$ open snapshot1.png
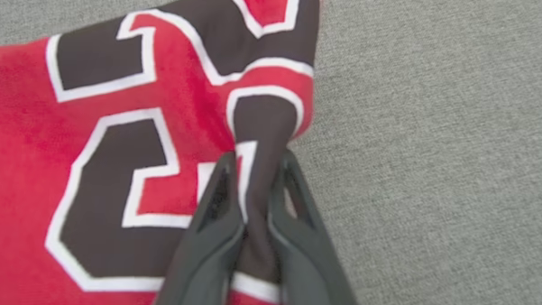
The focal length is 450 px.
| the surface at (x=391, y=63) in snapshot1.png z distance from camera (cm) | 19.6 |
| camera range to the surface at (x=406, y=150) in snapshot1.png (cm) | 17.8 |
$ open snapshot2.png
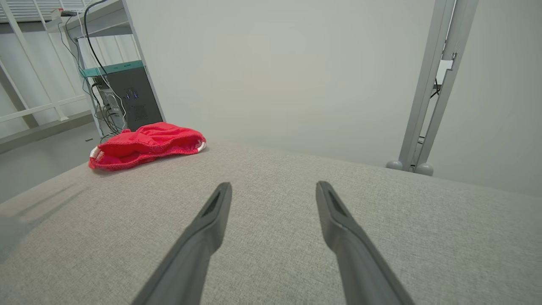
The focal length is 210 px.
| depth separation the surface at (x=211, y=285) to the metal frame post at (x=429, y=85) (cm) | 29.4 |
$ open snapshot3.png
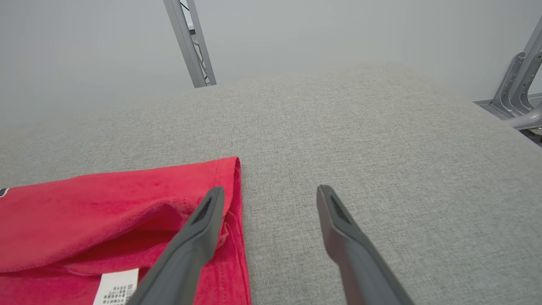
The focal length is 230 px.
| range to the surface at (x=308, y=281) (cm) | 13.5 |
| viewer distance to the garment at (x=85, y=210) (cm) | 17.7 |
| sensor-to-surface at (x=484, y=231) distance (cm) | 14.9 |
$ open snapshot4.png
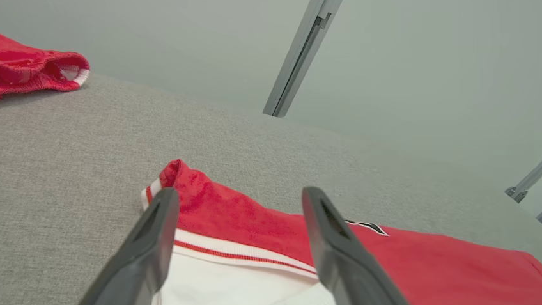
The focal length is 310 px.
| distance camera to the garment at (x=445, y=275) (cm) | 28.0 |
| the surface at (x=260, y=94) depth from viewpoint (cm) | 78.2 |
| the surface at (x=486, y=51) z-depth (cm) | 85.7 |
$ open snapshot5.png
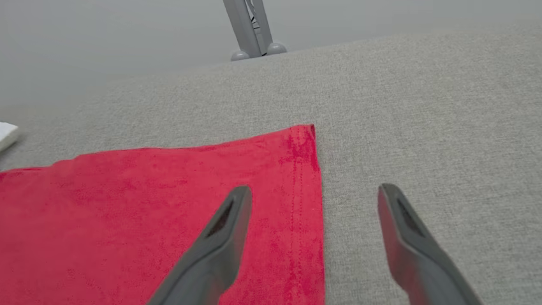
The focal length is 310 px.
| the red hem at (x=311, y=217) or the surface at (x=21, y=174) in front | red hem at (x=311, y=217) |
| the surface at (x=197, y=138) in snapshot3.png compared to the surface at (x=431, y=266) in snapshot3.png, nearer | surface at (x=431, y=266) in snapshot3.png |
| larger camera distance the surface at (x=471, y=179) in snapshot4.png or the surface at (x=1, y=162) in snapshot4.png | surface at (x=471, y=179) in snapshot4.png |
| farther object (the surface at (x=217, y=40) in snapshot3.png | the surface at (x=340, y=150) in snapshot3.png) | surface at (x=217, y=40) in snapshot3.png |
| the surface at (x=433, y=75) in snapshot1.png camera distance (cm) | 19.3 |
